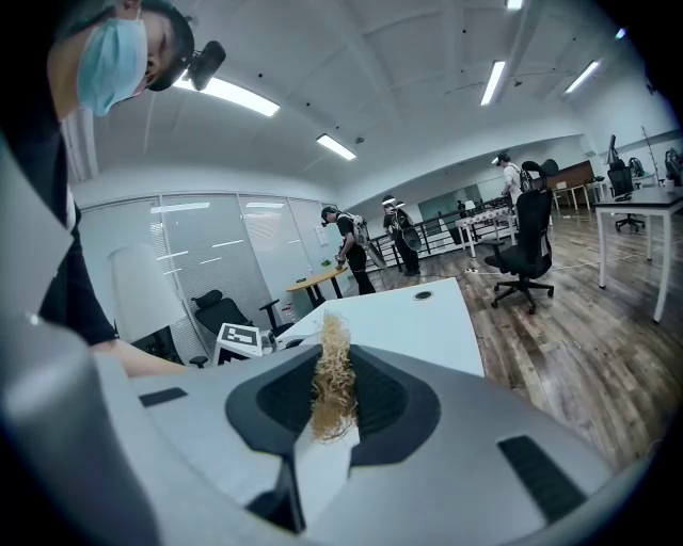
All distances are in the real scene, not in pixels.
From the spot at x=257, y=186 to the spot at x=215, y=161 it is 33.2 inches.
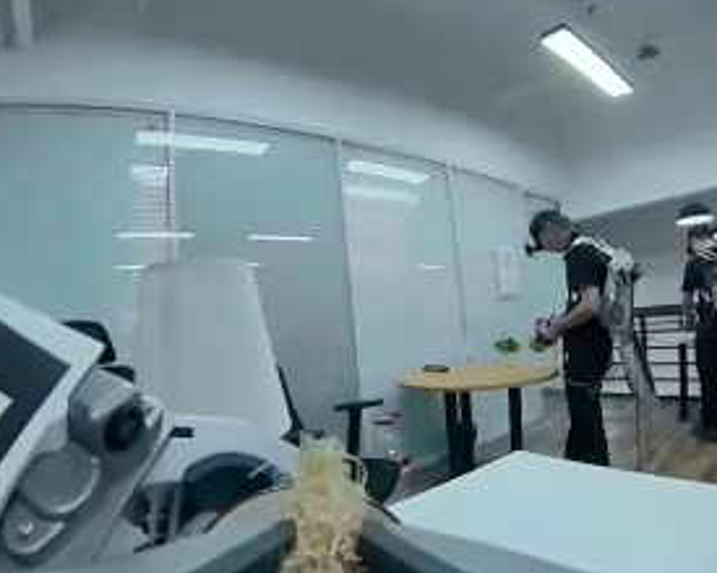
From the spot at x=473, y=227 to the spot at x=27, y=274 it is 125.1 inches.
